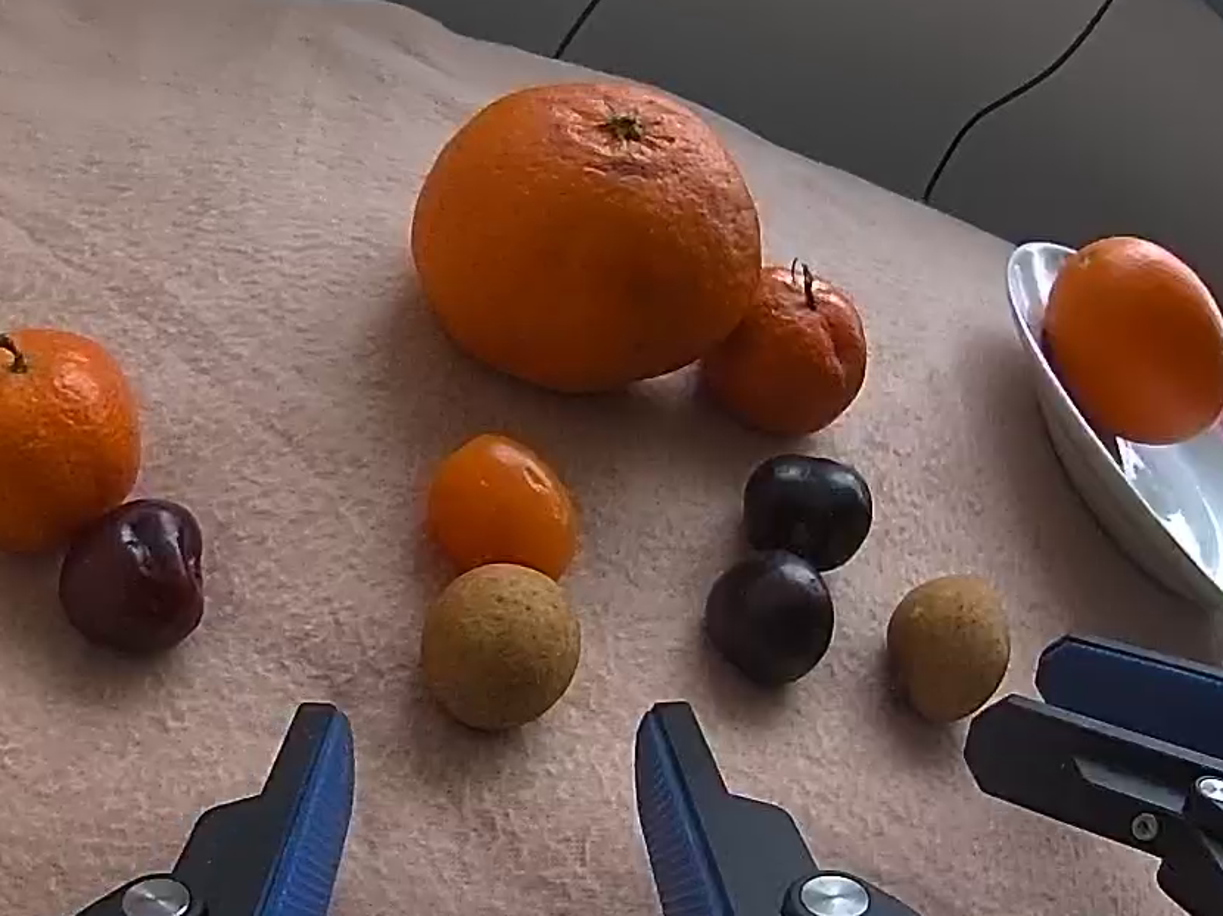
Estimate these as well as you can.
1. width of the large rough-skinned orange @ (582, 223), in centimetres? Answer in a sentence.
My estimate is 7.1 centimetres.
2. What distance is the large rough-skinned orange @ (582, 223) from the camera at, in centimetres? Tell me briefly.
16.3 centimetres or so.
